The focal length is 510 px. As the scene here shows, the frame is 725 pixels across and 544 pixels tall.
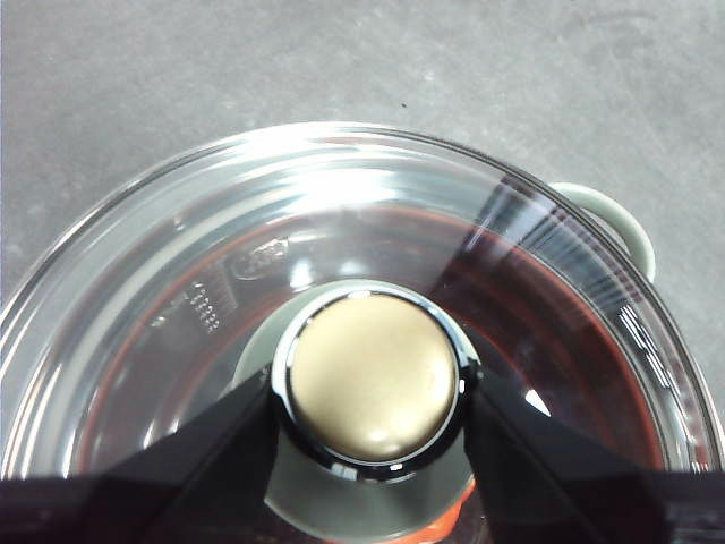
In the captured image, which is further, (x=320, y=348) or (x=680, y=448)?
(x=680, y=448)

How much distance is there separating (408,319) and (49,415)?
0.12m

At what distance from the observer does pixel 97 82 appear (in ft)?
1.29

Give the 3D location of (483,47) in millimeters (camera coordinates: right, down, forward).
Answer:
(99, -199, 457)

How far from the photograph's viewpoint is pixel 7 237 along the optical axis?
1.135 ft

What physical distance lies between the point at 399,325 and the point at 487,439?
2.9 centimetres

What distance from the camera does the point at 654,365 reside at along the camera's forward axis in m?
0.19

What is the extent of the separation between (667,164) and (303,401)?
41.8cm

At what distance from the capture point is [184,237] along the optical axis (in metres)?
0.18

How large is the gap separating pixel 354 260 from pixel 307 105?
24.4cm

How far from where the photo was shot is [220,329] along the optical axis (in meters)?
0.20

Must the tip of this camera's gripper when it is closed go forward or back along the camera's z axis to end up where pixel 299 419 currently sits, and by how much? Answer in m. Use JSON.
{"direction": "back", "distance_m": 0.027}

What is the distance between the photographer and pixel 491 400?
0.10m

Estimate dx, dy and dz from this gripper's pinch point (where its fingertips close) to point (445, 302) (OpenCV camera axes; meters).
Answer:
(0.030, -0.015, 0.069)

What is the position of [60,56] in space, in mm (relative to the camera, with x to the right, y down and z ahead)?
(-243, -170, 405)

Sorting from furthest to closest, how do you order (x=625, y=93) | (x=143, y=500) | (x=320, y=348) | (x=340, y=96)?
(x=625, y=93)
(x=340, y=96)
(x=320, y=348)
(x=143, y=500)

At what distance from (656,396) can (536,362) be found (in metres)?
0.04

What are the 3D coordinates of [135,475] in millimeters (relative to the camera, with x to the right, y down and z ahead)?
(-35, 30, 77)

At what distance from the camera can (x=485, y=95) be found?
16.92 inches

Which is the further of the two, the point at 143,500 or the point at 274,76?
the point at 274,76

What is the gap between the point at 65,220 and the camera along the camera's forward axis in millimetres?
347

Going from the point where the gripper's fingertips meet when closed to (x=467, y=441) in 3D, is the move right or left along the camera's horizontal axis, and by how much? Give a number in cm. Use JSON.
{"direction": "right", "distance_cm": 2.2}

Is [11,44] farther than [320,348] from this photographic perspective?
Yes

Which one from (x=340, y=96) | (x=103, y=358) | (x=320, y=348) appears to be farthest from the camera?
(x=340, y=96)

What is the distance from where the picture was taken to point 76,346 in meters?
0.17

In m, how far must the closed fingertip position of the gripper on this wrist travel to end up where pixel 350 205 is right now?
0.08

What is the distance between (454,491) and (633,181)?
365mm
